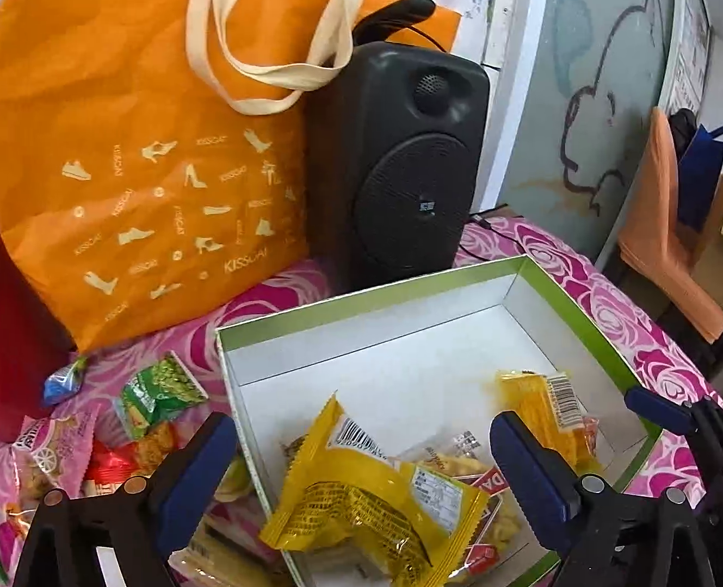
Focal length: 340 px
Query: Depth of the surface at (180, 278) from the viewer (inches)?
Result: 10 inches.
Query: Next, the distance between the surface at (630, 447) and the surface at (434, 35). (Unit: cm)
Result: 43 centimetres.
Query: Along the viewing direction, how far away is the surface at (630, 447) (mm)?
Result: 198 millimetres.
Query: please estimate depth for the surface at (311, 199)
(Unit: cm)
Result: 31 centimetres.
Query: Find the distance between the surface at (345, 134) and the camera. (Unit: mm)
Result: 206 millimetres.
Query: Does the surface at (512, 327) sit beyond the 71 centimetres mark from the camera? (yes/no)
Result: No.
